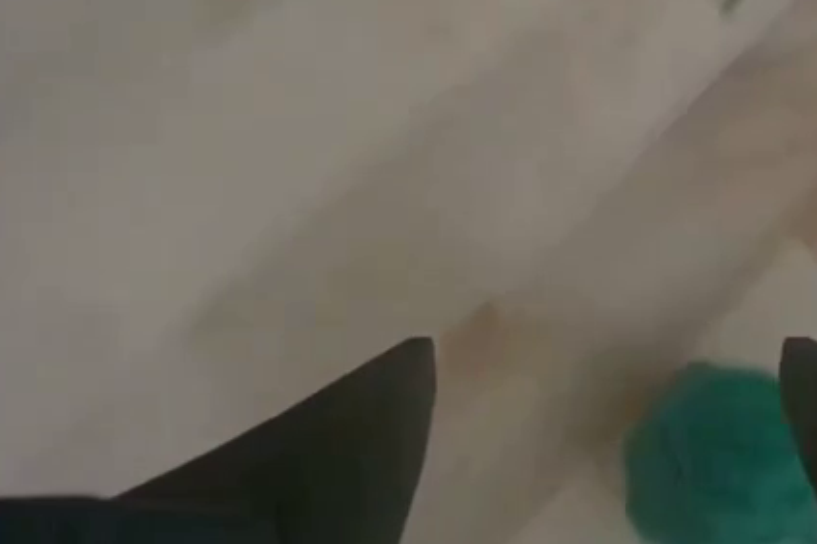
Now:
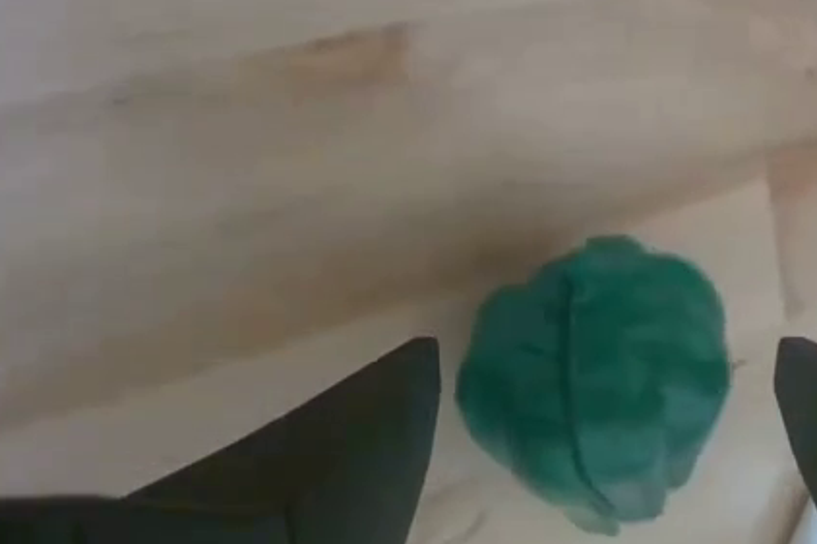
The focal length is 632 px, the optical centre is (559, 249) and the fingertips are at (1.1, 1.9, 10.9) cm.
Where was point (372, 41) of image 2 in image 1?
[471, 327]
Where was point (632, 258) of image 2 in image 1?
[708, 383]
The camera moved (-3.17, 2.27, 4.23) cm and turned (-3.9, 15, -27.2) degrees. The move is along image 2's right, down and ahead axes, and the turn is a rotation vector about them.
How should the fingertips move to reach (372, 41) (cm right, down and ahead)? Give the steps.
Same point in image 1: (471, 327)
Lens distortion: small
With the camera's turn undone = (471, 327) rotated by (3.9, -15, 27.2) degrees = (280, 196)
Parallax in y = 196 − 41 = 155 px
Pixels from centre = 196 − 249 = -53 px
Depth = (focal length × move down − pixels from centre × move ahead) / parallax = (632 × 2.27 − (-53) × 4.23) / 155 = (1434.64 − (-224.19)) / 155 = 1658.83 / 155 = 10.7 cm
Right of the camera = (x − centre x) × depth / focal length = (372 − 559) × 10.7 / 632 = -3.2 cm
Down from the camera = (y − centre y) × depth / focal length = (41 − 249) × 10.7 / 632 = -3.5 cm
Offset = (right, down, depth) − fingertips = (-3.2, -3.5, 10.7) − (1.1, 1.9, 10.9) = (-4.3, -5.4, -0.2) cm
Is that point where the fingertips would close? no
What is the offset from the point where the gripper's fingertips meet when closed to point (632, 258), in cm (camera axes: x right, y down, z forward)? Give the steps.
Same point in image 1: (708, 383)
Lens distortion: small
With the camera's turn undone = (708, 383) rotated by (3.9, -15, 27.2) degrees = (480, 352)
Parallax in x = 480 − 632 = -152 px
Pixels from centre = 480 − 559 = -79 px
Depth = (focal length × move right − pixels from centre × move ahead) / parallax = (632 × (-3.17) − (-79) × 4.23) / (-152) = (-2003.44 − (-334.17)) / (-152) = -1669.27 / (-152) = 11.0 cm
Right of the camera = (x − centre x) × depth / focal length = (632 − 559) × 11.0 / 632 = 1.3 cm
Down from the camera = (y − centre y) × depth / focal length = (258 − 249) × 11.0 / 632 = 0.2 cm
Offset = (right, down, depth) − fingertips = (1.3, 0.2, 11.0) − (1.1, 1.9, 10.9) = (0.2, -1.7, 0.1) cm
Is that point where the fingertips would close? maybe
